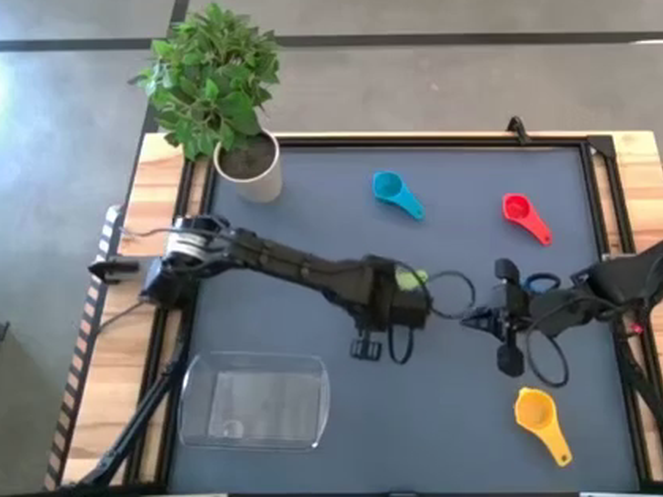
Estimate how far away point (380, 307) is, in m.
0.775
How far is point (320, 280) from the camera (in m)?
0.722
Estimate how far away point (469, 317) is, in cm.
83.2
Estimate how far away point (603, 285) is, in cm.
73.8
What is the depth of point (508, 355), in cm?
74.8
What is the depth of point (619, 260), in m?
0.735
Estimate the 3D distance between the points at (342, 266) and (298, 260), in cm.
6.6
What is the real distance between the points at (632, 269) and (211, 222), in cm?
61.0
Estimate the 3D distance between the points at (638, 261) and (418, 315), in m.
0.332
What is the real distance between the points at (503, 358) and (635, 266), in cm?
23.2
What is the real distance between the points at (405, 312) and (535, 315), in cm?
19.7
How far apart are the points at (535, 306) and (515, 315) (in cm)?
5.9
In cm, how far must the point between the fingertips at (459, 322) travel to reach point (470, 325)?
2.6
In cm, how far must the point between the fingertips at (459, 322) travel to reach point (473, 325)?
3.2
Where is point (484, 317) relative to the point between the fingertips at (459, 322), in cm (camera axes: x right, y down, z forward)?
4.0, -1.0, -1.1
